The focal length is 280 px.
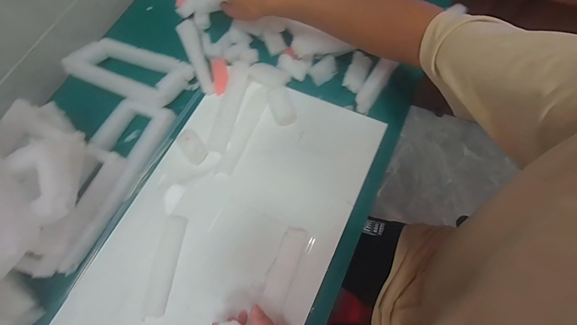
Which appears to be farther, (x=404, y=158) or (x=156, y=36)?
(x=404, y=158)

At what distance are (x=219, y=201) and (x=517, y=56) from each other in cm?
37.9

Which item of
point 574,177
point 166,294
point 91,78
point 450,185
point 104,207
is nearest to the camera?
point 574,177

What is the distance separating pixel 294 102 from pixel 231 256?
0.256 meters

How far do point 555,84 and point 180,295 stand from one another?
0.459 m

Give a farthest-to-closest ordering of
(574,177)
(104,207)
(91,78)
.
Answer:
1. (91,78)
2. (104,207)
3. (574,177)

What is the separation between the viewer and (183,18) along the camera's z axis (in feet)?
1.800

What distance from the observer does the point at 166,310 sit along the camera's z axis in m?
0.367

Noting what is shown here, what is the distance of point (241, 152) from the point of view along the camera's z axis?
44.3 cm

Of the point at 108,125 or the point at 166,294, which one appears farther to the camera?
the point at 108,125

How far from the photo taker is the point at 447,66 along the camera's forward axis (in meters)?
0.316

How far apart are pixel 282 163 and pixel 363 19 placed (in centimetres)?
22.7

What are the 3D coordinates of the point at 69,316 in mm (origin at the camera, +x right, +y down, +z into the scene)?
(-288, 203, 374)

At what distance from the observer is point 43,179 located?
0.304m

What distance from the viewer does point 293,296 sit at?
1.171ft

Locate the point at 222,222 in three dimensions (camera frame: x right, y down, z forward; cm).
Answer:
(-9.7, 8.7, 41.3)

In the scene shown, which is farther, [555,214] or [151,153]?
[151,153]

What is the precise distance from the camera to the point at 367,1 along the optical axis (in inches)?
14.33

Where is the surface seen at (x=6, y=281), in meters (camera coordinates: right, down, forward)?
(-0.329, 0.139, 0.331)

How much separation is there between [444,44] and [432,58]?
2.2 cm

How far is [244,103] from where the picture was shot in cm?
46.3

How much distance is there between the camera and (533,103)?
10.08 inches

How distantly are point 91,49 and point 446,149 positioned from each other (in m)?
1.285
